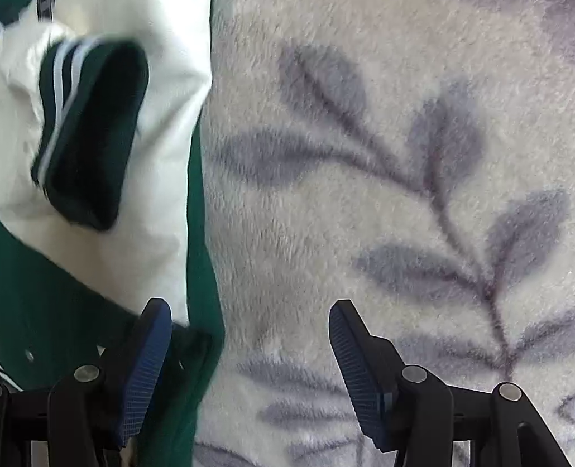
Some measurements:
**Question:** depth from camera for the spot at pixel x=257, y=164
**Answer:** 17.8 cm

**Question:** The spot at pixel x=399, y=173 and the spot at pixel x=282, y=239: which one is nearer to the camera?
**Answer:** the spot at pixel x=399, y=173

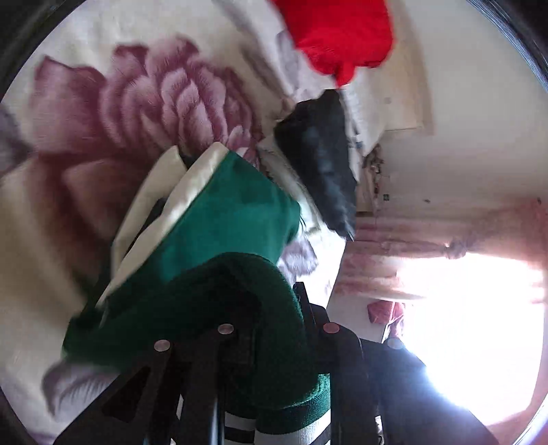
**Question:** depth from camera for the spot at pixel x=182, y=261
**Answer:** 20.7 cm

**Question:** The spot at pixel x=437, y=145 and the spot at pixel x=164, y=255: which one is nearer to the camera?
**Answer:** the spot at pixel x=164, y=255

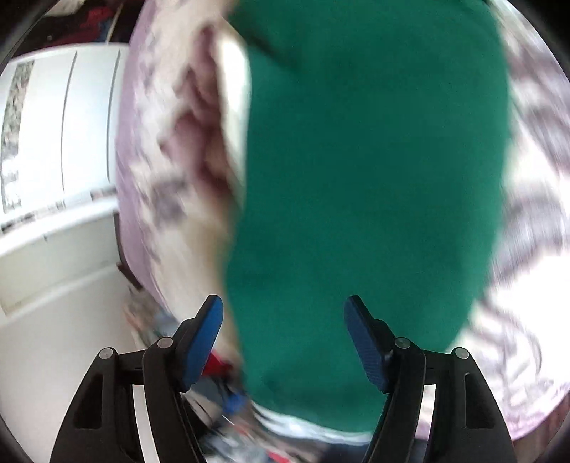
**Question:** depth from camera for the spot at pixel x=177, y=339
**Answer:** 7.8 cm

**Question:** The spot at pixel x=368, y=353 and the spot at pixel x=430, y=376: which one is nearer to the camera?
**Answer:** the spot at pixel x=430, y=376

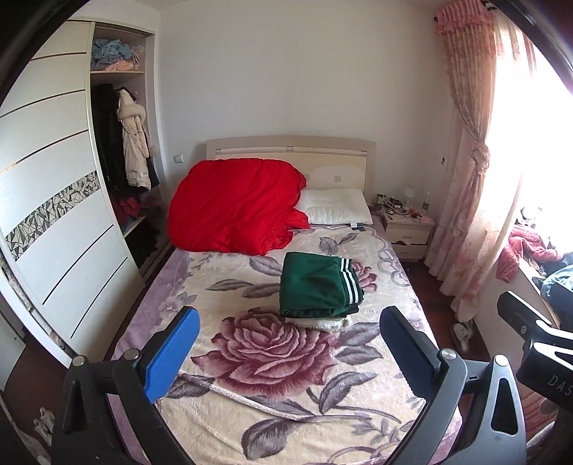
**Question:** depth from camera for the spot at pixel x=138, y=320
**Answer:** 70.9 cm

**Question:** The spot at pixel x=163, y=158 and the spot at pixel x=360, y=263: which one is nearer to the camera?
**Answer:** the spot at pixel x=360, y=263

